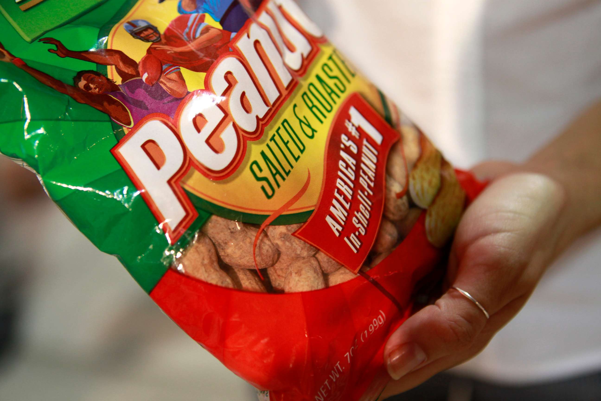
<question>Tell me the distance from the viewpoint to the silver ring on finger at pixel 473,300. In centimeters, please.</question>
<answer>It's roughly 19.7 cm from the lens.</answer>
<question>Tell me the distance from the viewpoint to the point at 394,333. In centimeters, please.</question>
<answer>It's roughly 19.3 cm from the lens.</answer>
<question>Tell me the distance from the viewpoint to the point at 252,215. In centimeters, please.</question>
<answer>It's roughly 17.7 cm from the lens.</answer>
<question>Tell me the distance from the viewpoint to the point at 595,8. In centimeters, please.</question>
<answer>It's roughly 29.3 cm from the lens.</answer>
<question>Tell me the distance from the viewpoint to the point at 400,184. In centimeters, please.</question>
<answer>It's roughly 21.0 cm from the lens.</answer>
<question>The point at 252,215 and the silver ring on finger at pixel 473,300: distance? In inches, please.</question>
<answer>approx 3.6 in</answer>
